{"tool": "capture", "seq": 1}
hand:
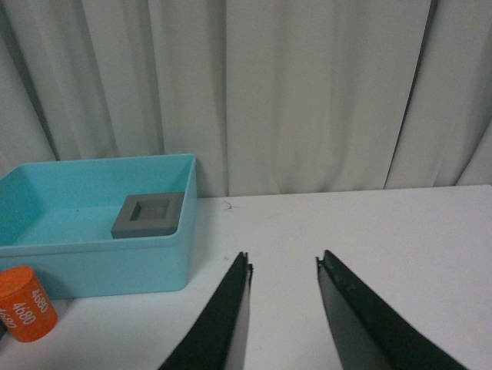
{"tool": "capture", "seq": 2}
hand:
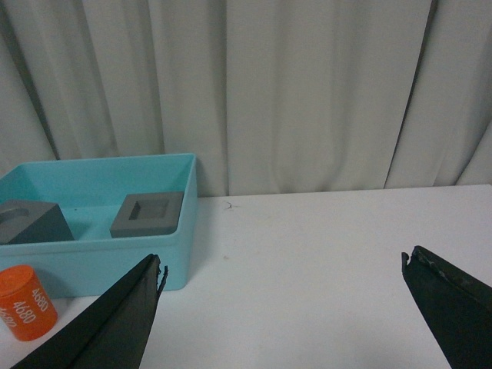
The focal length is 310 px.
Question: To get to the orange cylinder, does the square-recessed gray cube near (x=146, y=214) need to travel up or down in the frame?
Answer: down

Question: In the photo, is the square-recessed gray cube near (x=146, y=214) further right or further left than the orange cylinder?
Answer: right

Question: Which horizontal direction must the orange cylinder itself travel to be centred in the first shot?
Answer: right

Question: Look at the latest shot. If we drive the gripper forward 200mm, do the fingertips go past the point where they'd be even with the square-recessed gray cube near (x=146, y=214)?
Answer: no

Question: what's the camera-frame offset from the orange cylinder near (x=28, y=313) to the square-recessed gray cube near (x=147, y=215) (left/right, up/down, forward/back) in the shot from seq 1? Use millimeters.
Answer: right 102mm, up 102mm, forward 105mm

